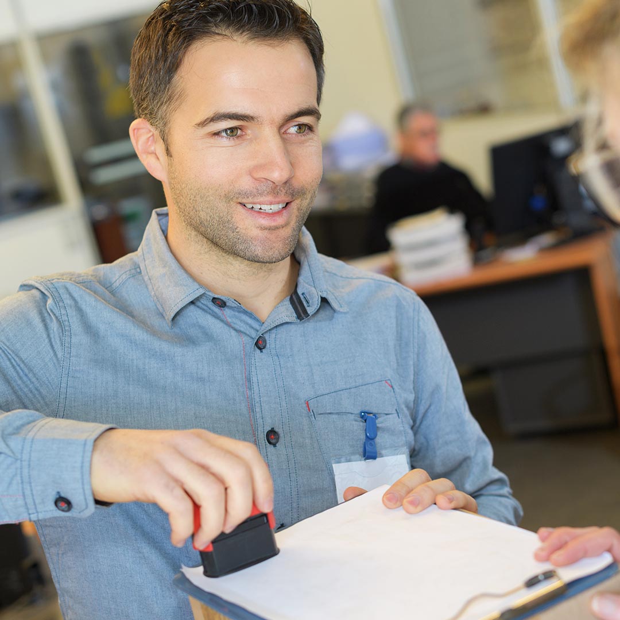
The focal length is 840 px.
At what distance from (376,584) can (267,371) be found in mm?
581

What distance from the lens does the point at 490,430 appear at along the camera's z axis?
4.03m

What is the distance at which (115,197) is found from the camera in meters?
6.18

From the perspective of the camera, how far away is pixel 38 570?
7.95 ft

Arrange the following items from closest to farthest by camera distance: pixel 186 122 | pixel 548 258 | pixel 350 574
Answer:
pixel 350 574 → pixel 186 122 → pixel 548 258

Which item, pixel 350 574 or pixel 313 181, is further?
pixel 313 181

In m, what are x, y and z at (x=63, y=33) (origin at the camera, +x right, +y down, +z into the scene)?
(-1.75, -1.97, 5.97)

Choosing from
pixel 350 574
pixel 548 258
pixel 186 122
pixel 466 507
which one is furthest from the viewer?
pixel 548 258

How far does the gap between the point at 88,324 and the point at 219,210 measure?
0.90ft

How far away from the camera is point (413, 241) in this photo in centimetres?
360

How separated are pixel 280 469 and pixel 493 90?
451 centimetres

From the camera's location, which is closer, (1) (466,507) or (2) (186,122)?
(1) (466,507)

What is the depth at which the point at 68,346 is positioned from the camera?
48.0 inches

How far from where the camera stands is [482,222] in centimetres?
457

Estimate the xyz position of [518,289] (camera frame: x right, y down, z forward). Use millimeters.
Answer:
(892, -87, 3609)

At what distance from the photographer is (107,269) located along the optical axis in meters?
1.37

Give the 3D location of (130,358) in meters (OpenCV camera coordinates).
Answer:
(-0.26, 0.07, 1.23)

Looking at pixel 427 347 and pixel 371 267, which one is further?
pixel 371 267

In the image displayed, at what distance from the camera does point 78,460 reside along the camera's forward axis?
890 mm

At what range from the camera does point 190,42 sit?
1318 millimetres

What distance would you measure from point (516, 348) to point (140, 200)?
3492 millimetres

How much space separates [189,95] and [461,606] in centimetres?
93

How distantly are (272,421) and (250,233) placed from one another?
30 centimetres
